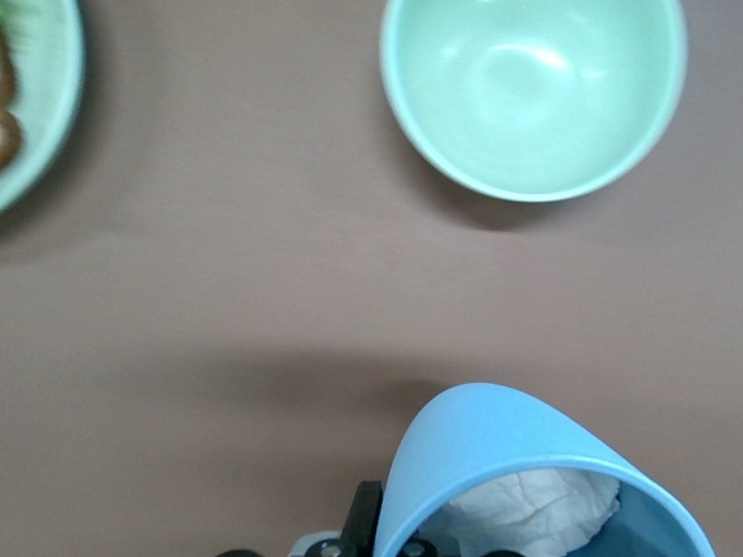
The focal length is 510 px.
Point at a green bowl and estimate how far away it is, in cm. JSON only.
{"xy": [533, 98], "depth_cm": 26.9}
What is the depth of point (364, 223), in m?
0.28
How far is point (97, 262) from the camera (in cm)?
27.0
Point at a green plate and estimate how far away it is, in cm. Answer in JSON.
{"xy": [43, 26], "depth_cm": 25.4}
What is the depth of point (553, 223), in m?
0.28
